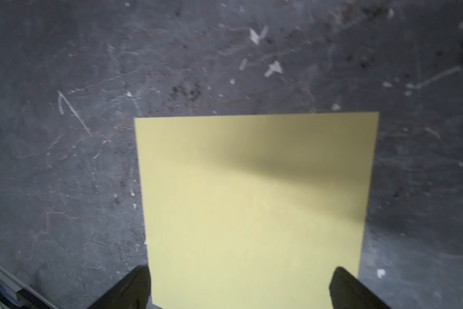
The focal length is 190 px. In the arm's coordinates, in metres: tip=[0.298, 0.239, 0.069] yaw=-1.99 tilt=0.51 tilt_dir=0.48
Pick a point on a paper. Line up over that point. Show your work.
Paper: at (256, 186)
Going straight down, the gripper lands at: (268, 225)
Offset right in the picture ≈ -0.010 m
Offset up in the picture ≈ 0.028 m
Picture right, in the arm's axes = (cos(yaw), sin(yaw)) = (cos(-1.99), sin(-1.99)) = (-0.407, -0.913)
Picture up, in the arm's axes = (-sin(yaw), cos(yaw)) = (0.913, -0.407)
Move = offset right × picture right + offset up × picture up = -0.010 × (-0.407, -0.913) + 0.028 × (0.913, -0.407) = (0.030, -0.002) m
Goal = tip + move = (0.298, 0.239) + (0.030, -0.002) = (0.328, 0.237) m
Length of the move = √(0.030² + (-0.002)²) = 0.030 m
Already lined up (within 0.02 m)? 0.030 ≥ 0.02, so no
